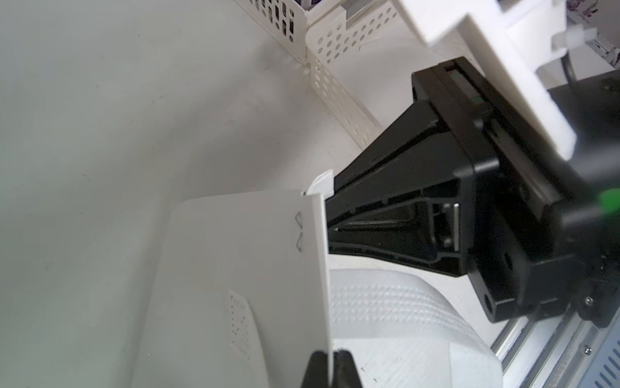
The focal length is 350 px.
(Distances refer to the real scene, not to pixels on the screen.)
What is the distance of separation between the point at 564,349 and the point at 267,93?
44.9cm

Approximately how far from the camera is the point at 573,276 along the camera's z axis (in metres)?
0.113

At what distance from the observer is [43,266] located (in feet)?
1.241

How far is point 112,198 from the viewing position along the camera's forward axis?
0.397 m

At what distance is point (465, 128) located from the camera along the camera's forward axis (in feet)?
0.423

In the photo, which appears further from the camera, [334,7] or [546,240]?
[334,7]

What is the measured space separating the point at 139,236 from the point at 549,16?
0.397 meters

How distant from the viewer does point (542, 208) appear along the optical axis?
0.351 ft

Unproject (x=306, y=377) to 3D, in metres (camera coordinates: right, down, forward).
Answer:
(-0.001, 0.040, 0.086)

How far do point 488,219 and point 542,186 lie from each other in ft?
0.085

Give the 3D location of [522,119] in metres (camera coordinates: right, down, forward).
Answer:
(0.078, -0.025, 0.121)

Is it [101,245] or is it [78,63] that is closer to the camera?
[101,245]

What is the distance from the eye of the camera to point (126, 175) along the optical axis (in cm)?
40.4

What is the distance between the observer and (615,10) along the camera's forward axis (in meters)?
0.526

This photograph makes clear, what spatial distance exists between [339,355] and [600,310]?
1.470ft

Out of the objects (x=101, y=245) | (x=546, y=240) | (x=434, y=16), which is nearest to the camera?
(x=434, y=16)

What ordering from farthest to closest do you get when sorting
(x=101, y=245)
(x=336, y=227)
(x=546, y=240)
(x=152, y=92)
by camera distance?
(x=152, y=92)
(x=101, y=245)
(x=336, y=227)
(x=546, y=240)

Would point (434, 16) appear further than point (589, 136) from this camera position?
No

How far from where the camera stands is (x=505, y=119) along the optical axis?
0.409ft

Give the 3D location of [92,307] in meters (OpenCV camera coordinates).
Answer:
(-0.216, 0.104, 0.372)

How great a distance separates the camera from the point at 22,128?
0.409 metres

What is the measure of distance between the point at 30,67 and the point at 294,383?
1.630 feet

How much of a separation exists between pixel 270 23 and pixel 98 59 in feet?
0.700
